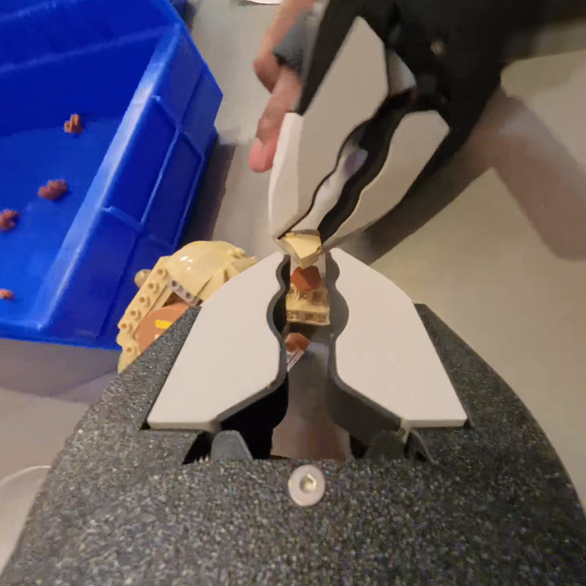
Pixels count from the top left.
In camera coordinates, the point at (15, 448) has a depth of 8.3 in.
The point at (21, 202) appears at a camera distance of 10.3 in.
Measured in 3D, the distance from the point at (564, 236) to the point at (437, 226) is 2.5 in.
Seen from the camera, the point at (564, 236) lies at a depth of 6.0 in.
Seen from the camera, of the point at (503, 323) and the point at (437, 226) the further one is the point at (437, 226).
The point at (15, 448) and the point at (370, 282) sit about 9.8 in from each other.
